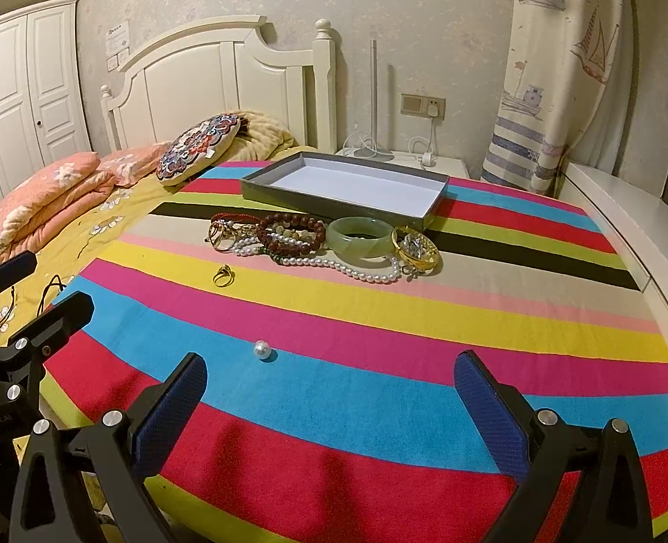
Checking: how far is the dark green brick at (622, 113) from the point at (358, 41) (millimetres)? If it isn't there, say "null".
null

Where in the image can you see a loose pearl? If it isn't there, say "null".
(263, 350)

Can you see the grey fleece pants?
No.

